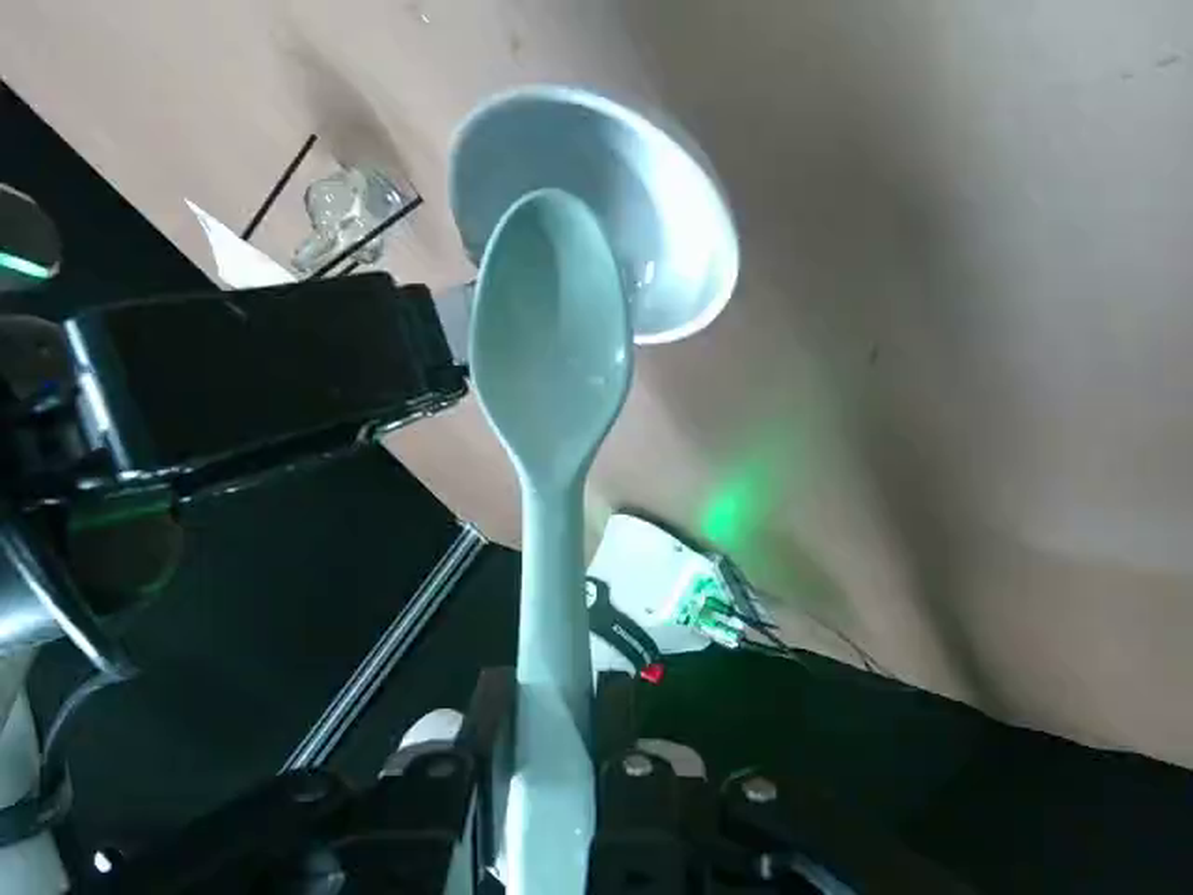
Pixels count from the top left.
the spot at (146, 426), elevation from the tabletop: 11.1 inches
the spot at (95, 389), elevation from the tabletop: 11.1 inches
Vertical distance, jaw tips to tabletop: 11.0 inches
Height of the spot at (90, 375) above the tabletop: 11.1 inches
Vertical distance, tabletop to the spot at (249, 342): 9.8 inches
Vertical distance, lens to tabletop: 11.6 inches
